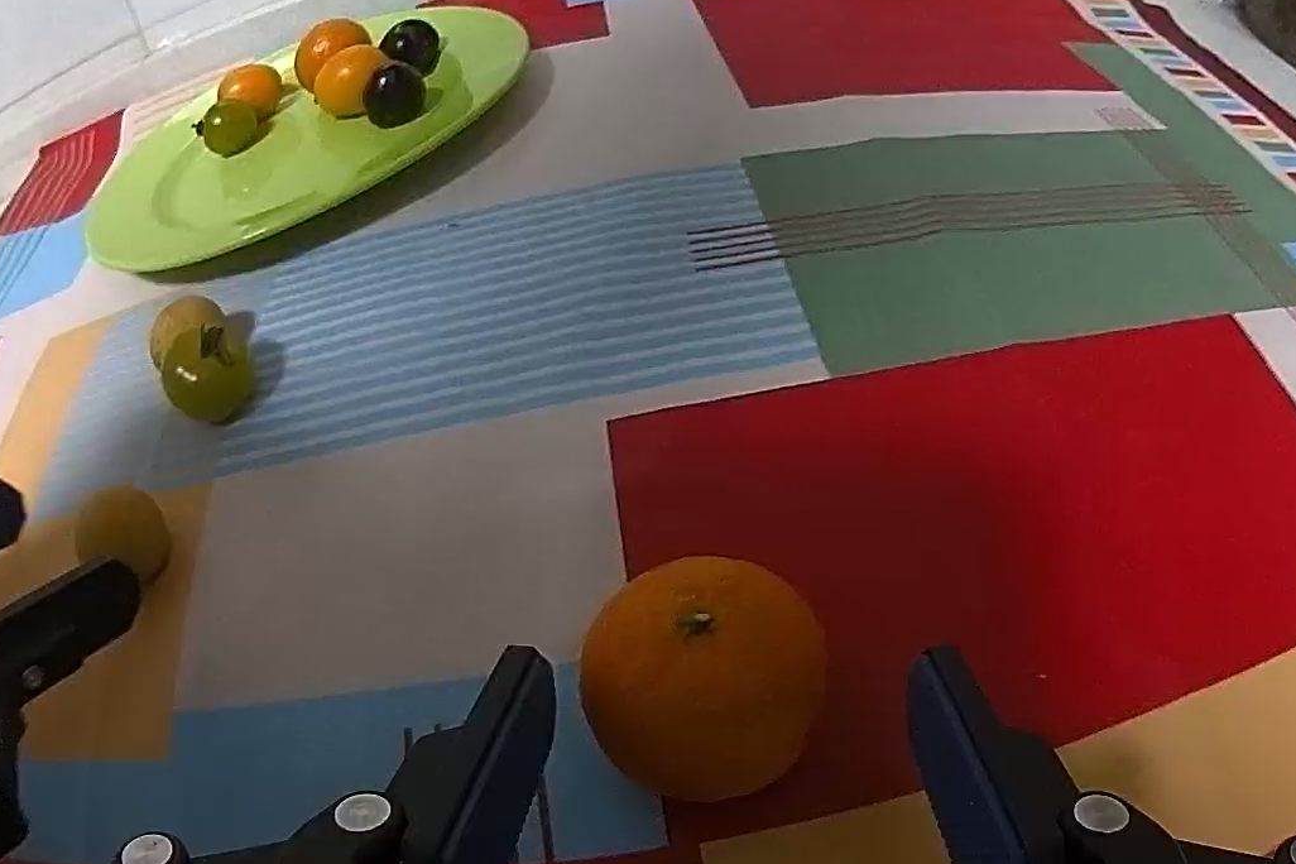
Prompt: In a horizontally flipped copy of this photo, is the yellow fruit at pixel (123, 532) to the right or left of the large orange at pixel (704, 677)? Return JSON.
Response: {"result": "right"}

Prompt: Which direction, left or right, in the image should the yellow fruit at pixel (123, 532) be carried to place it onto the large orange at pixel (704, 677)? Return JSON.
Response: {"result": "right"}

